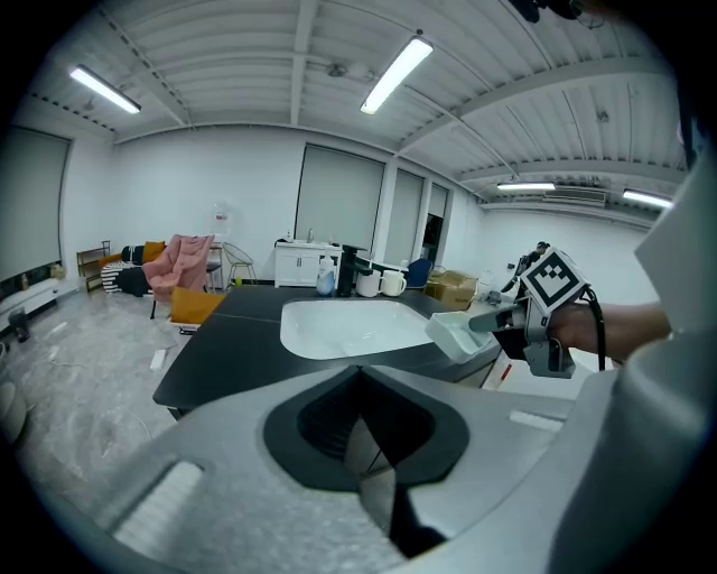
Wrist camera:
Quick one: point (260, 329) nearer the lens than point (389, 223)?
yes
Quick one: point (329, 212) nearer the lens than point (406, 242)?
yes
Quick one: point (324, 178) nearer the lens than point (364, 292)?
no
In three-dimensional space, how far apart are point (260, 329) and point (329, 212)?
9.8 feet
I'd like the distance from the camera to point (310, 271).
8.3 feet
